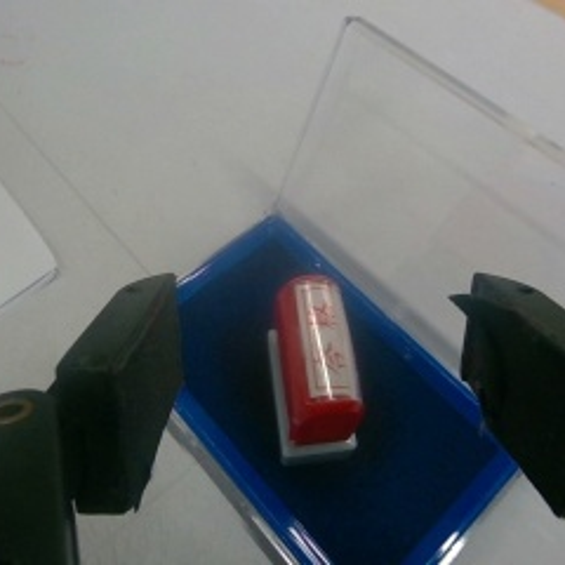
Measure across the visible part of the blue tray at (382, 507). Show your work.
Actual span ≈ 7.9 cm
Edge pixels: (237, 483), (408, 339)
Span in the image = √((408 − 237)² + (483 − 339)²) = 224 px
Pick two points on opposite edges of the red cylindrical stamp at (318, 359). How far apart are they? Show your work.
Actual span ≈ 4.9 cm
Edge pixels: (307, 275), (329, 441)
Span in the image = √((329 − 307)² + (441 − 275)²) = 167 px
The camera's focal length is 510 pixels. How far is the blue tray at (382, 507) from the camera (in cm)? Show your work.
Depth = focal length × actual span / span in the image = 510 × 7.9 / 224 = 18.0 cm
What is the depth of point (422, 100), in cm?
17.7
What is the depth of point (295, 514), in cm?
16.3
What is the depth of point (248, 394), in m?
0.181
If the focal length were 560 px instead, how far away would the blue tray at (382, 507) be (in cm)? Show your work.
Depth = focal length × actual span / span in the image = 560 × 7.9 / 224 = 19.8 cm
